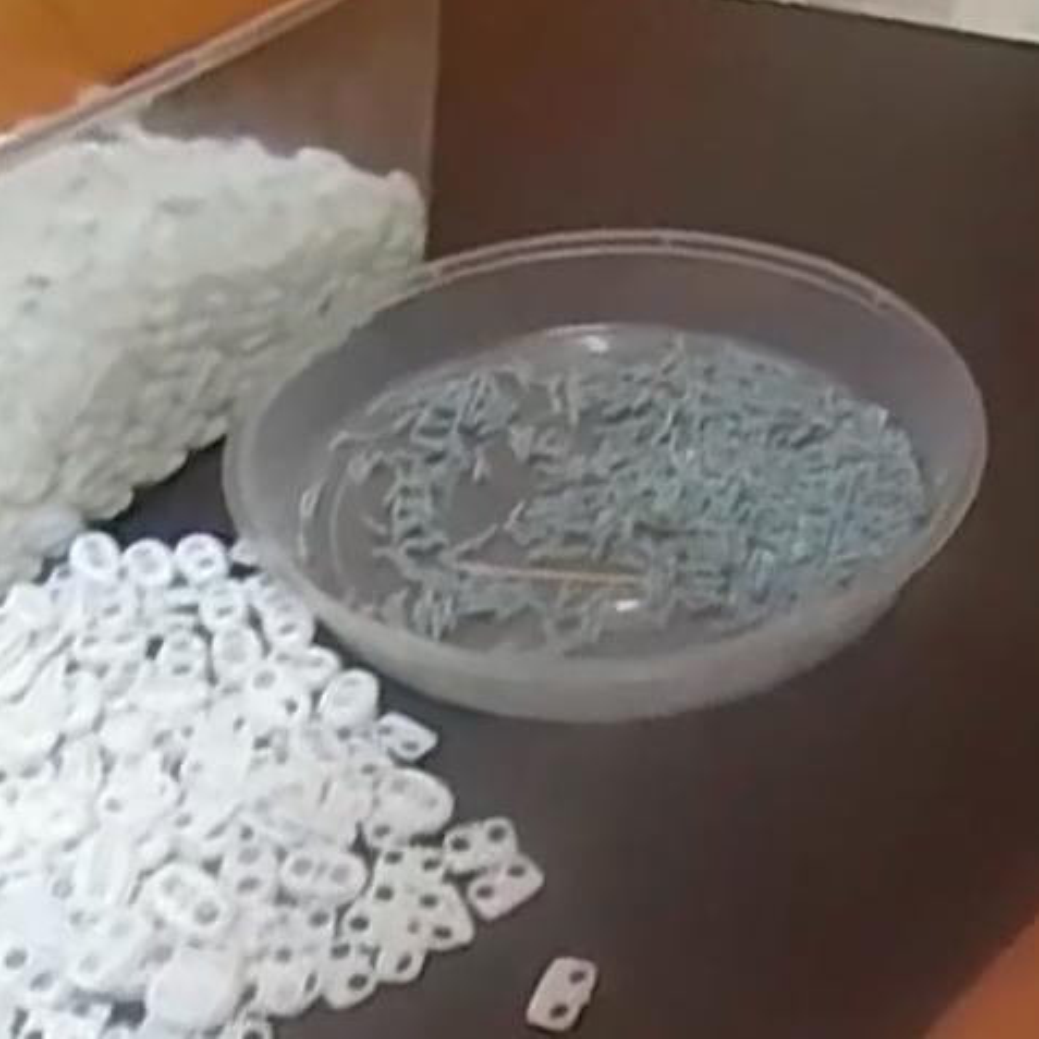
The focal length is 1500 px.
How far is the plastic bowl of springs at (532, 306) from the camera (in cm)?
50.1
